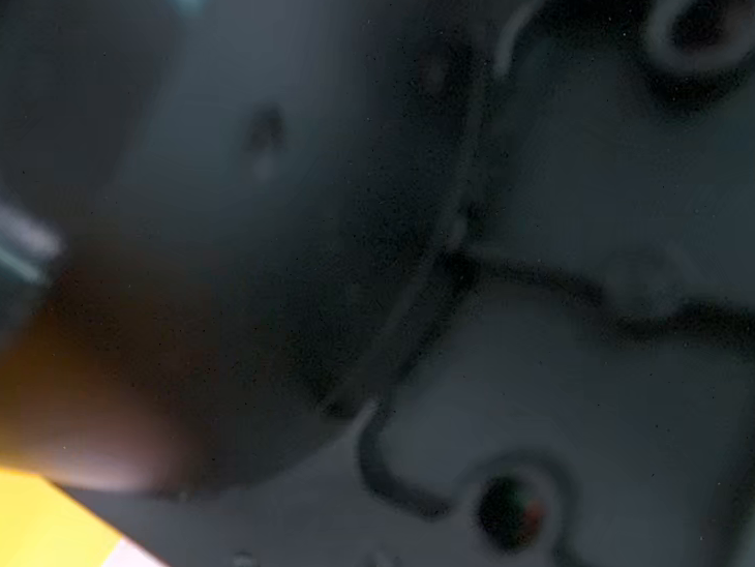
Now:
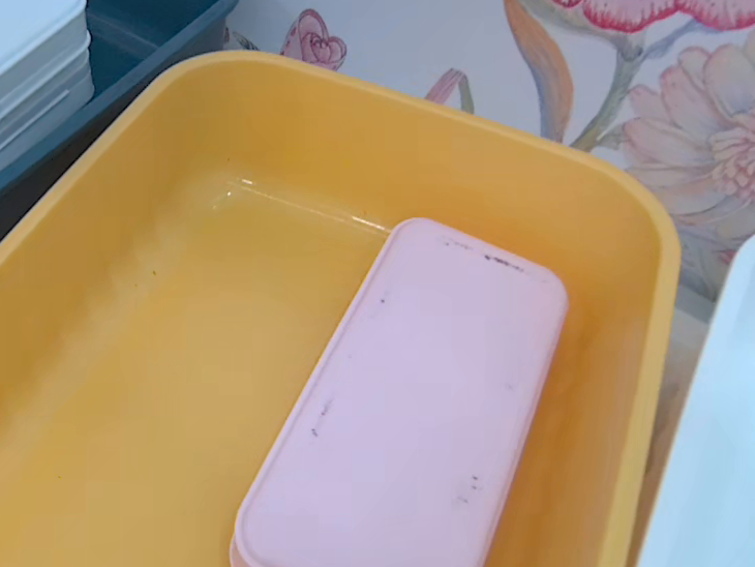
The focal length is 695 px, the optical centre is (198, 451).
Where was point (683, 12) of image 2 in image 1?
out of view
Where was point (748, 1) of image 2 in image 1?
out of view
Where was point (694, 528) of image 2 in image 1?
out of view
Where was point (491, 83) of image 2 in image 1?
out of view
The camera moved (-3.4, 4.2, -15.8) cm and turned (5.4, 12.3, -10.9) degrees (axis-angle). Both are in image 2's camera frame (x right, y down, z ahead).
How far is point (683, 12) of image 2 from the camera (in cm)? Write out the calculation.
Match in image 1: out of view, so can't triangulate
Estimated depth ≈ 33.0 cm
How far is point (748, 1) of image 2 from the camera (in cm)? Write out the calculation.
Match in image 1: out of view, so can't triangulate
Estimated depth ≈ 31.3 cm
